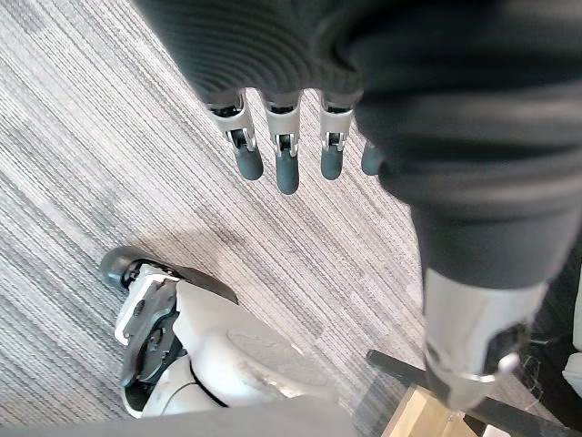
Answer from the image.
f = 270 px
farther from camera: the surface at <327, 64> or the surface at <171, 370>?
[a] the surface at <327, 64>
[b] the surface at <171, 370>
[b]

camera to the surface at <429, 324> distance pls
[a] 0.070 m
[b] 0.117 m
[a]

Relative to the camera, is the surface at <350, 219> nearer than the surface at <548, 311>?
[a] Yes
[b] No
[a]

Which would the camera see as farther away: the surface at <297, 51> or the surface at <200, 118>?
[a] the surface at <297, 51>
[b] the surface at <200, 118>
[b]

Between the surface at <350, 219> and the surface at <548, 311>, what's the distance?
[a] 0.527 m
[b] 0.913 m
[a]

